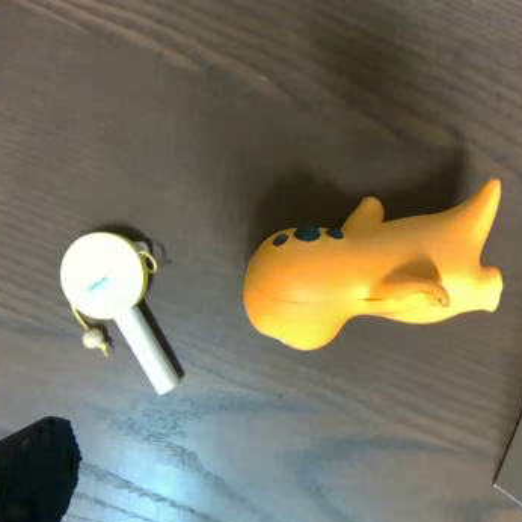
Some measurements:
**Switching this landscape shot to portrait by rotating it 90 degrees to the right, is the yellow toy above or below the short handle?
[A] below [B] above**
[A]

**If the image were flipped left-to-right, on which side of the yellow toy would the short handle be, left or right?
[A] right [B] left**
[A]

